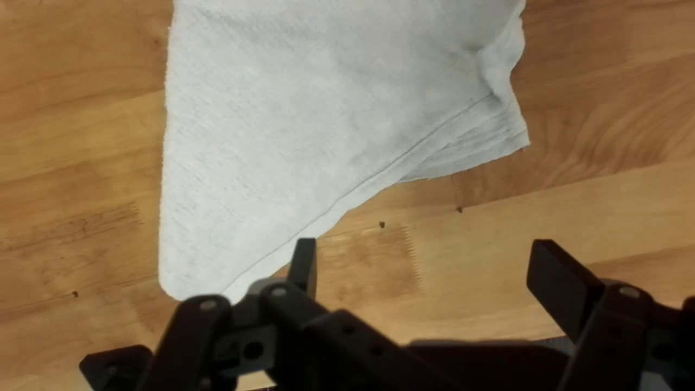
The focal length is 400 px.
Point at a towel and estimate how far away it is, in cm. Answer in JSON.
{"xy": [315, 125], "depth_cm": 30.5}
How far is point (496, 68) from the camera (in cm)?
28.0
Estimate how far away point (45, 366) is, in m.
0.411
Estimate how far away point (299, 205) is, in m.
0.330
